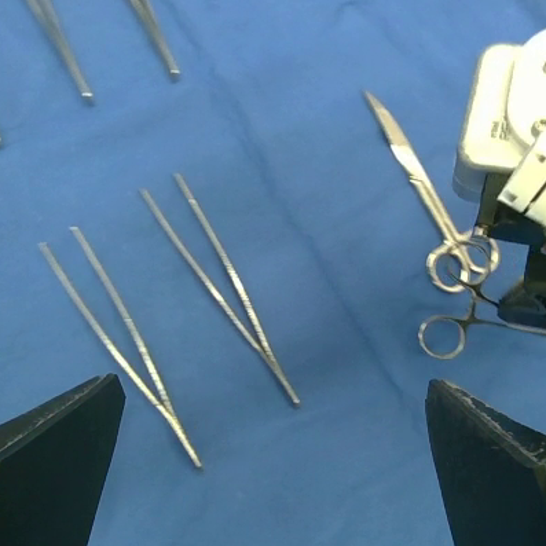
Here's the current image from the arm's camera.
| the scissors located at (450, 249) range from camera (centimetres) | 32.8 |
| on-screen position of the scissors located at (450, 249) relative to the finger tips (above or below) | above |
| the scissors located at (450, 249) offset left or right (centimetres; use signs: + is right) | 10.0 |
